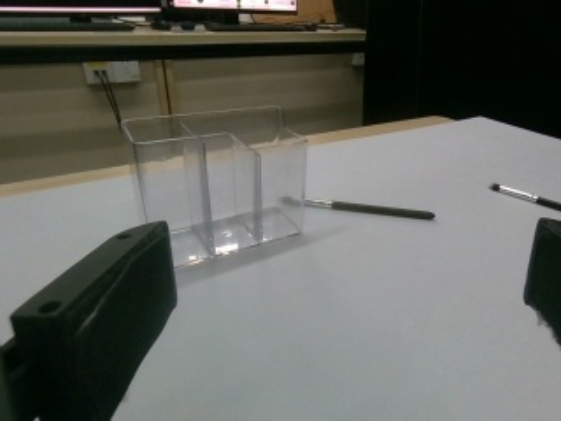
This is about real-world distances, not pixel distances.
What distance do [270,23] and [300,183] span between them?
1.889 metres

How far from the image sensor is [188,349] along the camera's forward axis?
23.1cm

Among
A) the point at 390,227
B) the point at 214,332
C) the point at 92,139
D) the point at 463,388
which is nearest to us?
the point at 463,388

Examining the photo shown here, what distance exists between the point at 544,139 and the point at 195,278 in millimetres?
599

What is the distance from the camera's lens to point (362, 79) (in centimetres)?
194.0

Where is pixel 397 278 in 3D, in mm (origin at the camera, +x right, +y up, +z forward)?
(90, -52, 285)

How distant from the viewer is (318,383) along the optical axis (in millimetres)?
208

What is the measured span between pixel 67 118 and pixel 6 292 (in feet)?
4.120

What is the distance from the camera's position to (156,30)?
1528 mm

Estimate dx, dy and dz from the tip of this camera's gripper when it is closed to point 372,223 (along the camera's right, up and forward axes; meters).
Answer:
(0.069, -0.005, 0.246)

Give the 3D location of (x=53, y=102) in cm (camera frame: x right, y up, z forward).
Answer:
(-74.6, 35.6, 131.8)

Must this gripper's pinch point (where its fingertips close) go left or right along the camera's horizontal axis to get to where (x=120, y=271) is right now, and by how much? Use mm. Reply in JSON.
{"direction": "left", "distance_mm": 49}

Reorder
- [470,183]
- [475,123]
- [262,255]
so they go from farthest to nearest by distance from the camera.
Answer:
[475,123] → [470,183] → [262,255]

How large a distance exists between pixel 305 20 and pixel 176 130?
208.6cm

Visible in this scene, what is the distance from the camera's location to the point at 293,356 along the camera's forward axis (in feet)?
0.732

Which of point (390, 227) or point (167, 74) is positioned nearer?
point (390, 227)

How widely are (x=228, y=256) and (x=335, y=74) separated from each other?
5.647 feet

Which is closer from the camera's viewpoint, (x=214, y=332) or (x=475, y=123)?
(x=214, y=332)

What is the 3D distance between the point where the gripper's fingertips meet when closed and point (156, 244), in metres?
0.053

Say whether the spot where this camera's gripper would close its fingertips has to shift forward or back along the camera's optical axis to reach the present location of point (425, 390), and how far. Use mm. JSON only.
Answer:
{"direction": "forward", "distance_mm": 89}

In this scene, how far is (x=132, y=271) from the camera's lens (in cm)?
7.7

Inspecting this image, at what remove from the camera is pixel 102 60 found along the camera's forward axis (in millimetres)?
1015

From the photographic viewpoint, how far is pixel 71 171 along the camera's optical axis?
143.1 cm

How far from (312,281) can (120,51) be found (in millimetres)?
985

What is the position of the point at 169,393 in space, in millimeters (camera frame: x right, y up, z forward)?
(-58, -97, 205)

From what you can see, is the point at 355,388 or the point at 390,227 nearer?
the point at 355,388

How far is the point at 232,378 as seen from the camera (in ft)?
0.696
